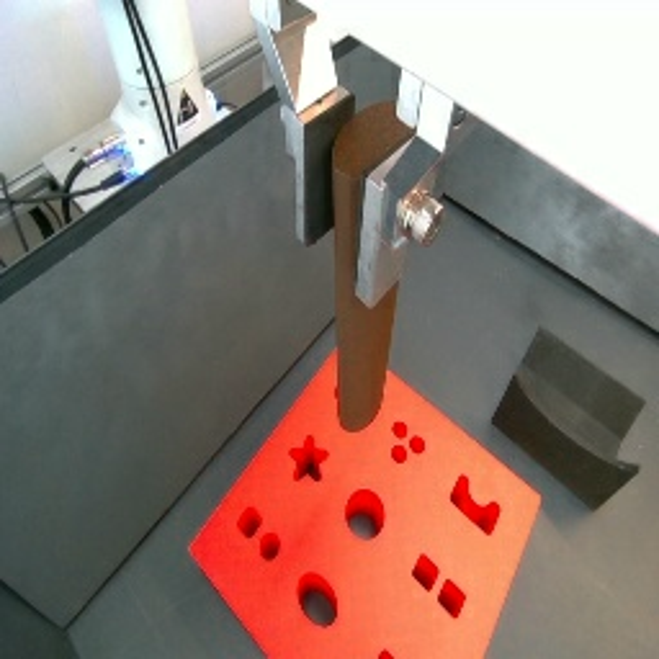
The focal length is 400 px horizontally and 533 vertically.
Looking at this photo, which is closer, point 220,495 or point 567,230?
point 220,495

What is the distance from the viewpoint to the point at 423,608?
328mm

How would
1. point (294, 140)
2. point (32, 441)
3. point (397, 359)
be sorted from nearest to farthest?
1. point (294, 140)
2. point (32, 441)
3. point (397, 359)

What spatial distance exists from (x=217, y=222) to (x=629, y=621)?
49.5 cm

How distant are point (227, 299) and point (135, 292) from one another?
0.313 ft

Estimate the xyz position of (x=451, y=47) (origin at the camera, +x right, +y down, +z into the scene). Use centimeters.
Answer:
(2.4, -3.9, 7.4)

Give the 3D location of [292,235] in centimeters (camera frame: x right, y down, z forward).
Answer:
(-3.6, -8.9, 49.3)

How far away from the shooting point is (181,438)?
0.422 m

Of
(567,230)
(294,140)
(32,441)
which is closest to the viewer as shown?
(294,140)

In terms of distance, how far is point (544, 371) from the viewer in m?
0.479

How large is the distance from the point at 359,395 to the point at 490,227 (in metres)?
0.492

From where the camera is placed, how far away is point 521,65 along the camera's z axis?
67 mm

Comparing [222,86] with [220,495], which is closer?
[220,495]

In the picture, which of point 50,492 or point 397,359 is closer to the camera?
point 50,492

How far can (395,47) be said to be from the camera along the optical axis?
8.2 centimetres

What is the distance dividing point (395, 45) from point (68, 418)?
1.274 ft

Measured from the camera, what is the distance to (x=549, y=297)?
550 mm

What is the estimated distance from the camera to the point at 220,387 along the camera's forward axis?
44.5 centimetres

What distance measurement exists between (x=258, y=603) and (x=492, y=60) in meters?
0.342

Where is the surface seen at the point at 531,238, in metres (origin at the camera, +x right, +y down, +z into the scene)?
(0.305, -0.103, 0.582)

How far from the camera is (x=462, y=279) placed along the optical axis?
56.8cm

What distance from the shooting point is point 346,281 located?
156mm

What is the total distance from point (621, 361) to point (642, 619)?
230 millimetres
